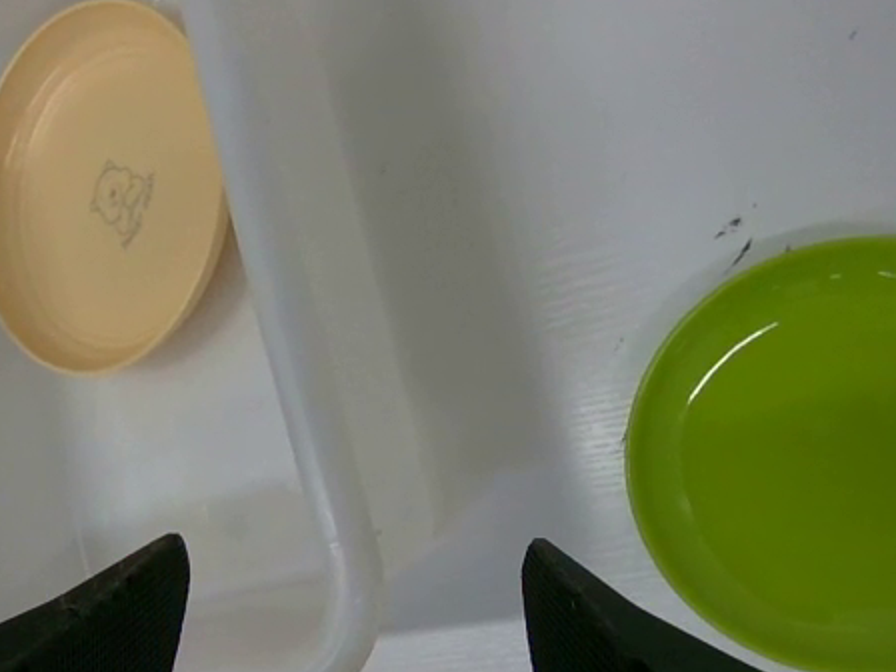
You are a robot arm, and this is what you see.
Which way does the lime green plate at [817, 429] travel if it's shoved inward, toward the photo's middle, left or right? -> Left.
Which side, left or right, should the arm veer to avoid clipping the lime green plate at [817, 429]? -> Left.
